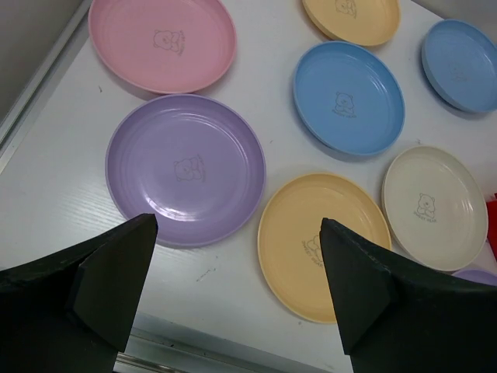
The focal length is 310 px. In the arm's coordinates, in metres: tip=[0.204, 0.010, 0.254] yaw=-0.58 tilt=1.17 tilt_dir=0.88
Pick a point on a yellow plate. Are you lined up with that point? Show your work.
Yellow plate: at (290, 259)
Spot straight below the gripper: (189, 254)
Error right in the picture ≈ 0.133 m
Error up in the picture ≈ -0.002 m
Picture right, in the arm's axes = (cos(yaw), sin(yaw)) = (cos(-0.58), sin(-0.58)) = (0.836, -0.548)
Picture up, in the arm's axes = (-sin(yaw), cos(yaw)) = (0.548, 0.836)
Move = error right × picture right + error up × picture up = 0.133 × (0.836, -0.548) + (-0.002) × (0.548, 0.836) = (0.110, -0.075) m
Goal = tip + move = (0.204, 0.010) + (0.110, -0.075) = (0.314, -0.065) m
Distance to move = √(0.110² + (-0.075)²) = 0.133 m
Lined up (within 0.02 m)? 0.133 ≥ 0.02, so no
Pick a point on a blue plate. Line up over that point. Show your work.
Blue plate: at (347, 95)
Spot straight below the gripper: (189, 254)
Error right in the picture ≈ 0.238 m
Error up in the picture ≈ 0.264 m
Picture right, in the arm's axes = (cos(yaw), sin(yaw)) = (cos(-0.58), sin(-0.58)) = (0.836, -0.548)
Picture up, in the arm's axes = (-sin(yaw), cos(yaw)) = (0.548, 0.836)
Move = error right × picture right + error up × picture up = 0.238 × (0.836, -0.548) + 0.264 × (0.548, 0.836) = (0.344, 0.090) m
Goal = tip + move = (0.204, 0.010) + (0.344, 0.090) = (0.548, 0.100) m
Distance to move = √(0.344² + 0.090²) = 0.356 m
Lined up before the move (within 0.02 m)? 0.356 ≥ 0.02, so no
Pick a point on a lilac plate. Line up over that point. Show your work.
Lilac plate: at (185, 162)
Spot straight below the gripper: (189, 254)
Error right in the picture ≈ -0.014 m
Error up in the picture ≈ 0.118 m
Picture right, in the arm's axes = (cos(yaw), sin(yaw)) = (cos(-0.58), sin(-0.58)) = (0.836, -0.548)
Picture up, in the arm's axes = (-sin(yaw), cos(yaw)) = (0.548, 0.836)
Move = error right × picture right + error up × picture up = -0.014 × (0.836, -0.548) + 0.118 × (0.548, 0.836) = (0.053, 0.106) m
Goal = tip + move = (0.204, 0.010) + (0.053, 0.106) = (0.257, 0.116) m
Distance to move = √(0.053² + 0.106²) = 0.119 m
Lined up before the move (within 0.02 m)? 0.119 ≥ 0.02, so no
